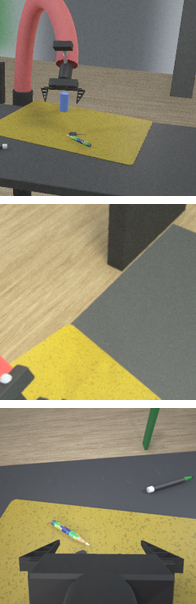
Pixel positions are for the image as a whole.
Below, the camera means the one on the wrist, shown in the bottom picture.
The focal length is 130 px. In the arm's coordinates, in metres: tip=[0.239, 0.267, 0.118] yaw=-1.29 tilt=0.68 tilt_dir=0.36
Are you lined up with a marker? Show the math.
Marker: pixel (68, 531)
Spot straight below the gripper: (103, 555)
Offset right in the image ≈ -0.076 m
Offset up in the image ≈ 0.046 m
Image right, in the arm's axes = (cos(yaw), sin(yaw)) = (cos(-1.29), sin(-1.29)) = (0.277, -0.961)
Image up, in the arm's axes = (-sin(yaw), cos(yaw)) = (0.961, 0.277)
Move = offset right × image right + offset up × image up = -0.076 × (0.277, -0.961) + 0.046 × (0.961, 0.277) = (0.023, 0.086) m
New position = tip + move = (0.239, 0.267) + (0.023, 0.086) = (0.262, 0.353) m
Distance to move = √(0.023² + 0.086²) = 0.089 m
Lined up (within 0.02 m)? 0.089 ≥ 0.02, so no
